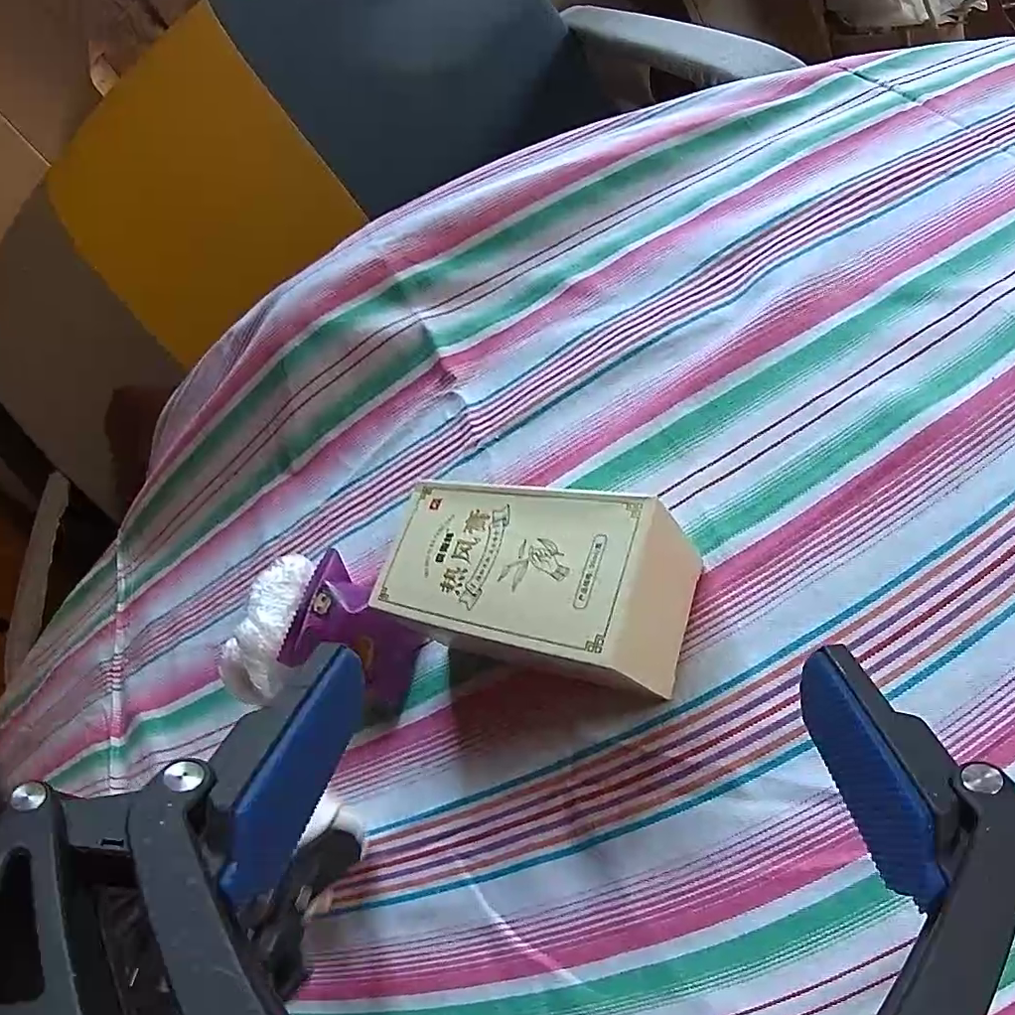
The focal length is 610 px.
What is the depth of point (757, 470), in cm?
22.1
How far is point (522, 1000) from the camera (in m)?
0.148
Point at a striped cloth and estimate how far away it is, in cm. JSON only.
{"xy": [990, 364], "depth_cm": 19.3}
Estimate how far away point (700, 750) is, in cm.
17.7
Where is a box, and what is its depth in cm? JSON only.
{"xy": [565, 580], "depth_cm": 17.3}
